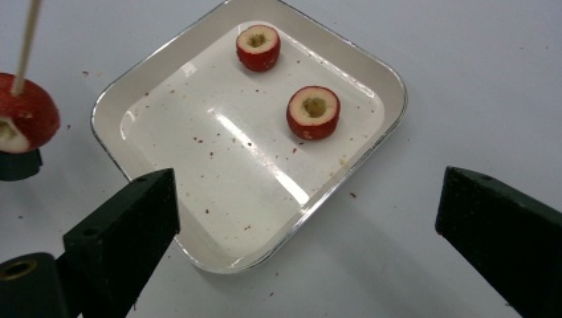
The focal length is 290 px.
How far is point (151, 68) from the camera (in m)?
0.20
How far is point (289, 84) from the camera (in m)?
0.19
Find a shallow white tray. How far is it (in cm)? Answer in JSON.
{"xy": [188, 115], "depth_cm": 18.7}
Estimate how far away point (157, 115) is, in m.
0.19
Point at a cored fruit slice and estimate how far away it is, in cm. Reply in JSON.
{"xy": [29, 119], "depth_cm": 11.2}
